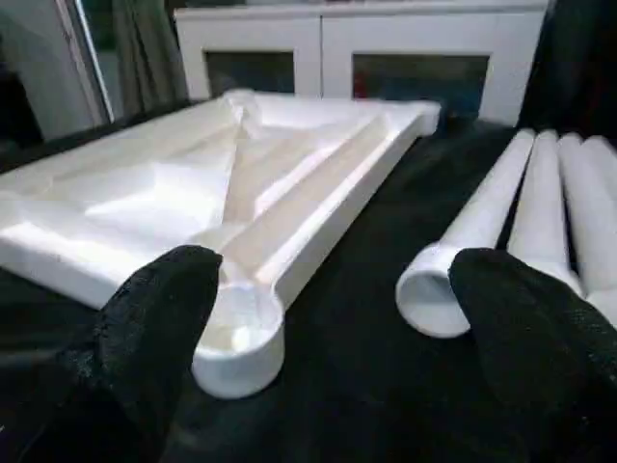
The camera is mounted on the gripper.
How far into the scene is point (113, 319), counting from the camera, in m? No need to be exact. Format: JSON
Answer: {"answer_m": 0.07}
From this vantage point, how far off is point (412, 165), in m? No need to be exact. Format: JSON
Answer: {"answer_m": 0.46}
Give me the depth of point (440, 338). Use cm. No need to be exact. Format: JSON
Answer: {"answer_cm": 22}
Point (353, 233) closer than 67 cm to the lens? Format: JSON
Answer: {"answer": true}
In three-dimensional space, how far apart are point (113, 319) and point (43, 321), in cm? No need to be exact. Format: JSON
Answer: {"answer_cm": 22}
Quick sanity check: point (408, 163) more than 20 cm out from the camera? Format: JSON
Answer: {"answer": true}
